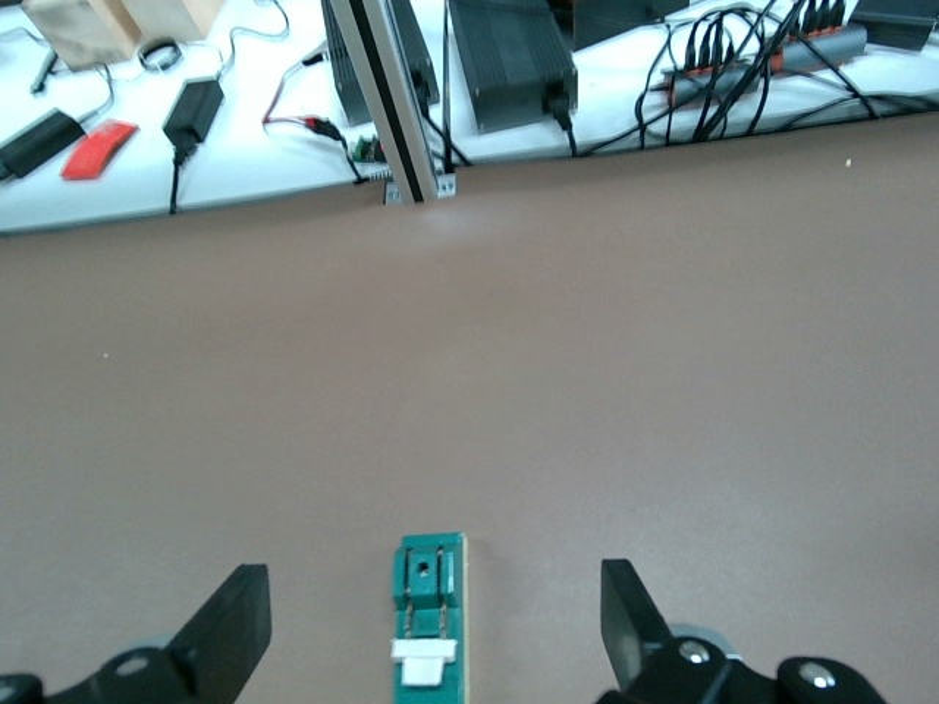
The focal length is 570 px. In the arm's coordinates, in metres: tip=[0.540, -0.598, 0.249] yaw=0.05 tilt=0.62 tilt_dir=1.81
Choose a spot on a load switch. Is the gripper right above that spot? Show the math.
Load switch: at (430, 621)
Where the gripper would land: (514, 635)
Error right in the picture ≈ -0.051 m
Error up in the picture ≈ 0.009 m
Picture right, in the arm's axes = (cos(yaw), sin(yaw)) = (cos(0.05), sin(0.05)) = (0.999, 0.050)
Picture up, in the arm's axes = (-sin(yaw), cos(yaw)) = (-0.050, 0.999)
Move = error right · picture right + error up · picture up = -0.051 · (0.999, 0.050) + 0.009 · (-0.050, 0.999) = (-0.051, 0.006) m
New position = tip + move = (0.540, -0.598) + (-0.051, 0.006) = (0.489, -0.592) m
Length of the move = √((-0.051)² + 0.006²) = 0.051 m
Lined up (within 0.02 m)? 0.051 ≥ 0.02, so no
